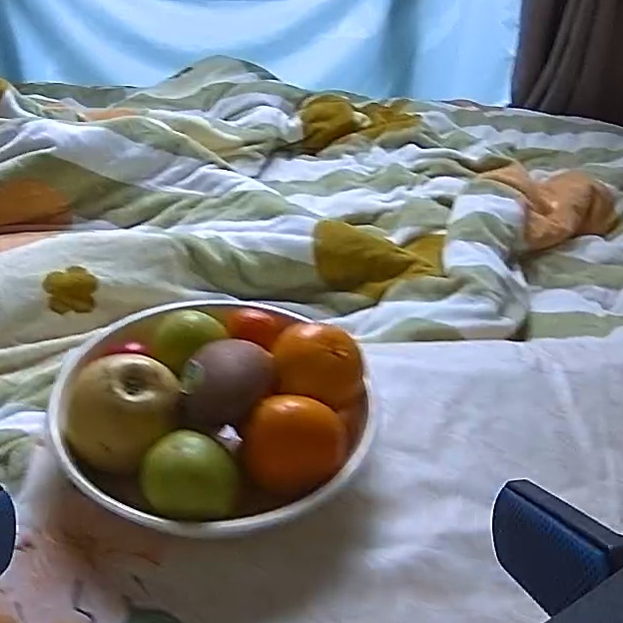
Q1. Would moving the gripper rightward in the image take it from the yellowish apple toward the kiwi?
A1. yes

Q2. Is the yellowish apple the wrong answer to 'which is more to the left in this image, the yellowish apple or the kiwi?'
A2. no

